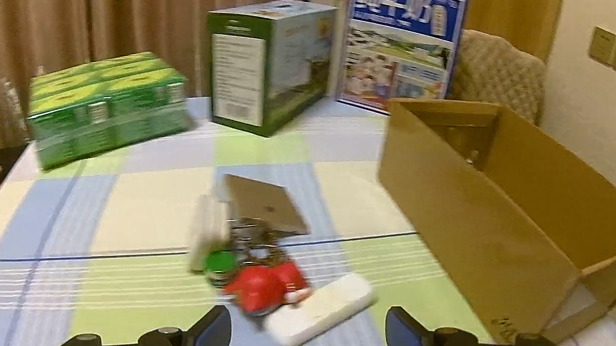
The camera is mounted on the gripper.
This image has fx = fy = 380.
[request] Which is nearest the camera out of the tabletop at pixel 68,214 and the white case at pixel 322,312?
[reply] the white case
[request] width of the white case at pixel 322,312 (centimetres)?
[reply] roughly 4.3 cm
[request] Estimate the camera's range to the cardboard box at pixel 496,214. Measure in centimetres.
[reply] roughly 31.0 cm
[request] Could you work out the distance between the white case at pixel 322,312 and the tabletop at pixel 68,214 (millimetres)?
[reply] roughly 350 mm
